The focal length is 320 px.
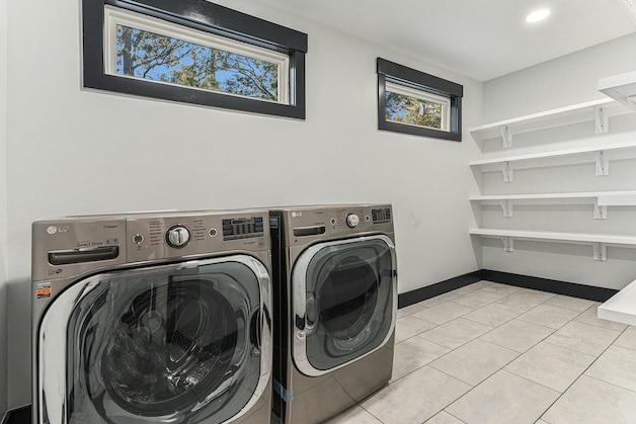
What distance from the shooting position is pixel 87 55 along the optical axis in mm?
1600

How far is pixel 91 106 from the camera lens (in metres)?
1.63

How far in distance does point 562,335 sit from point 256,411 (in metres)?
2.29

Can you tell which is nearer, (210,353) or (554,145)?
(210,353)

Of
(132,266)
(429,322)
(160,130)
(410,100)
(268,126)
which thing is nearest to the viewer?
(132,266)

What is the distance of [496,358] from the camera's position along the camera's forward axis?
6.73ft

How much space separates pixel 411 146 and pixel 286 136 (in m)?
1.40

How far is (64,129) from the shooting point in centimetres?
156

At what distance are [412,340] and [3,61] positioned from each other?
2758 millimetres

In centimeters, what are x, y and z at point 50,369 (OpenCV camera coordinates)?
(-74, 44, 89)

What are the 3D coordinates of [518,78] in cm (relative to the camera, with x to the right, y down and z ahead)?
(219, -146, 356)

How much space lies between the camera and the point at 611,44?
2.92 meters

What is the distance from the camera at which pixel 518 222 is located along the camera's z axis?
3598mm

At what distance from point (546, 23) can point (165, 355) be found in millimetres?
3387

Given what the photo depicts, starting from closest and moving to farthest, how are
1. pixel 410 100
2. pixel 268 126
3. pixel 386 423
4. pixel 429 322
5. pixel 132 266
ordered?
pixel 132 266
pixel 386 423
pixel 268 126
pixel 429 322
pixel 410 100

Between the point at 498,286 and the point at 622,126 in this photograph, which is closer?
the point at 622,126

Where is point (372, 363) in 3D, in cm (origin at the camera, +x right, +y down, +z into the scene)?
(28, 78, 167)

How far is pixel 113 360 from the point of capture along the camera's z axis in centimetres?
101

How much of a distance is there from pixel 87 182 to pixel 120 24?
90cm

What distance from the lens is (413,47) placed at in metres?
2.89

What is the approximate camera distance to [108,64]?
1744mm

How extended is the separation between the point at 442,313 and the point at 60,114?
9.87 ft

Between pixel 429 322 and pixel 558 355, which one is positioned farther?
pixel 429 322
